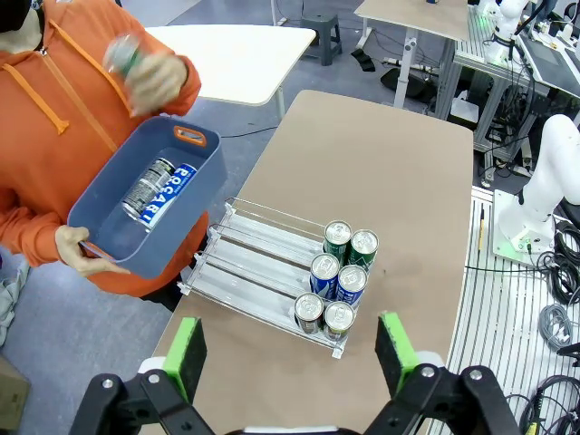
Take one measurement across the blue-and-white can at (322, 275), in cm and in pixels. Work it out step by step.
Real size ~ 4.8 cm
Opposite edges: (310, 274), (337, 278)
Apparent size = sqrt((337 - 310)**2 + (278 - 274)**2) = 27 px
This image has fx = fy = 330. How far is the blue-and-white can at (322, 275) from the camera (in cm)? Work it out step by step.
Distance = focal length * real size / apparent size = 330 * 4.8 / 27 = 58.7 cm
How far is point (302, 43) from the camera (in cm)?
127.0
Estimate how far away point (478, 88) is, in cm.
193.4
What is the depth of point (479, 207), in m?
0.931
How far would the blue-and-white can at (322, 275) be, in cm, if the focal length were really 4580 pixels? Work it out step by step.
Distance = focal length * real size / apparent size = 4580 * 4.8 / 27 = 814.2 cm
